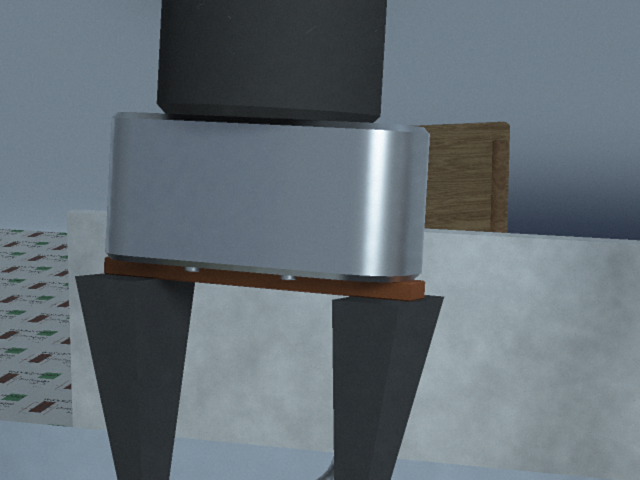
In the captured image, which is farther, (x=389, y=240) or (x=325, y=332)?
(x=325, y=332)

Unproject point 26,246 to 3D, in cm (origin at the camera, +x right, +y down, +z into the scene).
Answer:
(-112.3, 2.5, 586.8)

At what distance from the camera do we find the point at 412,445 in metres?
1.64

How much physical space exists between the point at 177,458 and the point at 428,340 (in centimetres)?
92.5

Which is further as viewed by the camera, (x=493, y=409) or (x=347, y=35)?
(x=493, y=409)

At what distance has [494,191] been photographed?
269.5cm

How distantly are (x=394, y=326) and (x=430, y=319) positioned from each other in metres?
0.03

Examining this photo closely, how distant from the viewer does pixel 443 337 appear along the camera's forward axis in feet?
5.27

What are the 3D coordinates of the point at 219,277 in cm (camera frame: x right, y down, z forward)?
(-3.3, 1.2, 50.4)

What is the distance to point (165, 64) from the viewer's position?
0.49m

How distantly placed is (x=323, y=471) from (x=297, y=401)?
0.998ft

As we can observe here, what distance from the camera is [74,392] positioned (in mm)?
1739

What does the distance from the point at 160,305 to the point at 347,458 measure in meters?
0.09

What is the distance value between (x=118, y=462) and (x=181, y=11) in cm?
15.3

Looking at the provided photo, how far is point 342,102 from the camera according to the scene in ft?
1.56

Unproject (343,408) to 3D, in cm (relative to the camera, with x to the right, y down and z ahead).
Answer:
(0.7, 5.3, 47.9)

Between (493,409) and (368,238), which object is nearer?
(368,238)

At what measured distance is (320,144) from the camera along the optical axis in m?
0.47

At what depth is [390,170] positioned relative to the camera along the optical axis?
0.47 metres

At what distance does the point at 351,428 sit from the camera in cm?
47.9

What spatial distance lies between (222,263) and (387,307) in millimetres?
57
